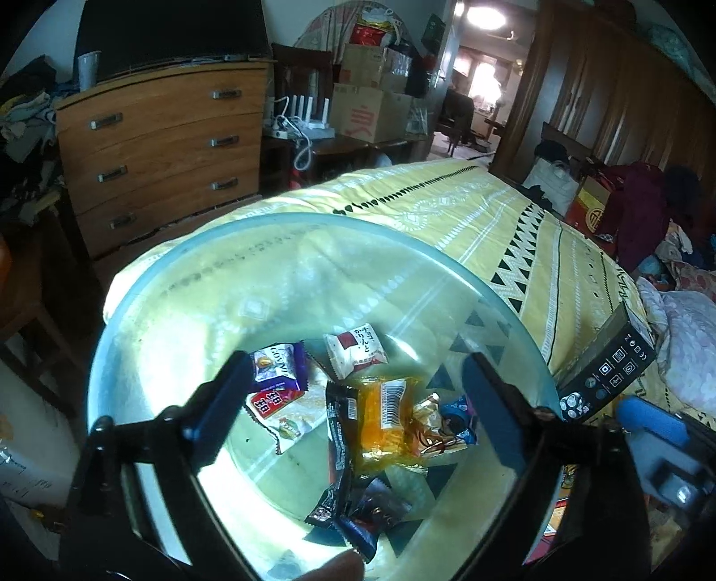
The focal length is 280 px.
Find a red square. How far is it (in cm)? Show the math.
Location: (355, 349)
Endpoints: (330, 359), (379, 340)
Size in the image = sqrt((379 - 330)^2 + (359 - 340)^2) = 53 px
Real size: about 5.7 cm
Depth = focal length * real size / size in the image = 280 * 5.7 / 53 = 30.1 cm
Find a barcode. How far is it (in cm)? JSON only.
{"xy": [389, 415], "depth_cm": 21.7}
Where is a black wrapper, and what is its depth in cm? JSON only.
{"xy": [339, 429], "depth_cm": 21.6}
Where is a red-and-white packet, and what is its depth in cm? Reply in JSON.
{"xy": [273, 410], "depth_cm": 21.3}
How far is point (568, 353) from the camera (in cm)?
39.4
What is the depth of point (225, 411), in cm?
8.2
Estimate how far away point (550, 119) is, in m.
1.305
